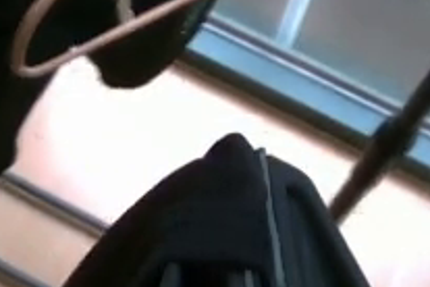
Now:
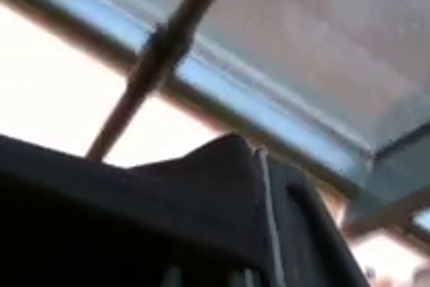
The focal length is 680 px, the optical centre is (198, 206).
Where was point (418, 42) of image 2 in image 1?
out of view
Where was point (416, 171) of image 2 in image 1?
out of view
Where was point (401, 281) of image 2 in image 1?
out of view
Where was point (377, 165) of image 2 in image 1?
out of view
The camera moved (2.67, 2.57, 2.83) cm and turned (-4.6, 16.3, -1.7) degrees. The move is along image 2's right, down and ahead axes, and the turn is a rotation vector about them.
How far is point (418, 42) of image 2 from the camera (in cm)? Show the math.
Same point in image 1: out of view, so can't triangulate
Depth by eye ≈ 128.1 cm
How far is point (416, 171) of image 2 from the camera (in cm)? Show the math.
Same point in image 1: out of view, so can't triangulate
Depth by eye ≈ 138.3 cm
